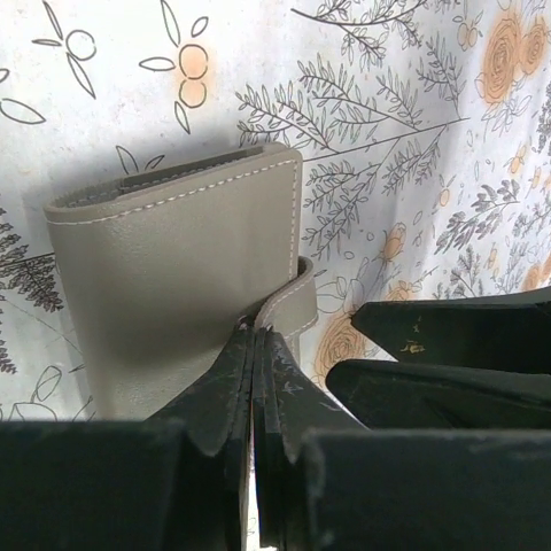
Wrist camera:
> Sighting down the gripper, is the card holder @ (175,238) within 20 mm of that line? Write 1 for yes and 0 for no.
0
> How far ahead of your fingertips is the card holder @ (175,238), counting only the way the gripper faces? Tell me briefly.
6 mm more.
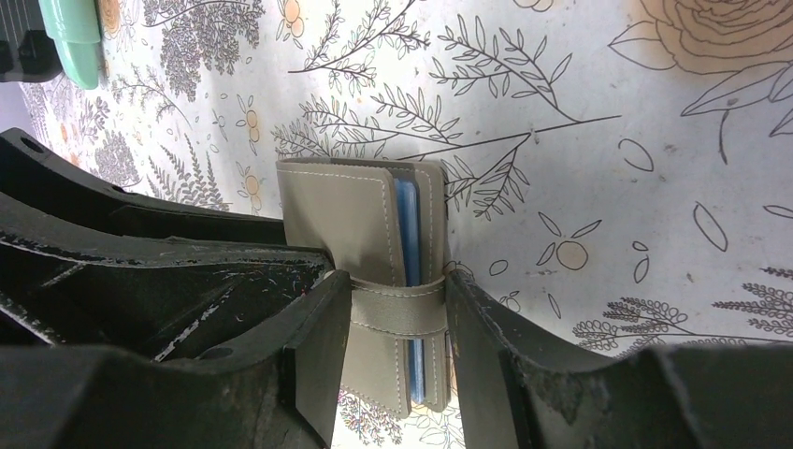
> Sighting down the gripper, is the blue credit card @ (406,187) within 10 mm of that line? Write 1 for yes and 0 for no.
0
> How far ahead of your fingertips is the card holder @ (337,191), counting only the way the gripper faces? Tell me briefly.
27 mm more.
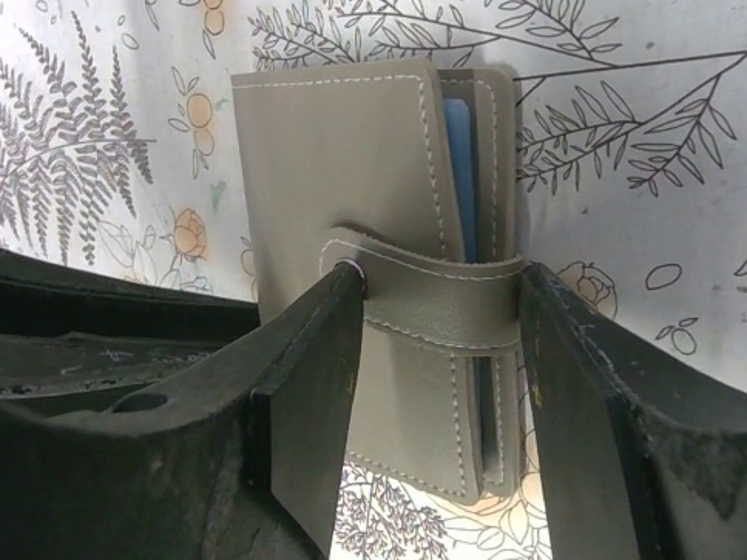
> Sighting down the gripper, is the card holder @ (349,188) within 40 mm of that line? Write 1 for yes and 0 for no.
1
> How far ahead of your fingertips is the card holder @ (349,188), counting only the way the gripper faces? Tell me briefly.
19 mm more.
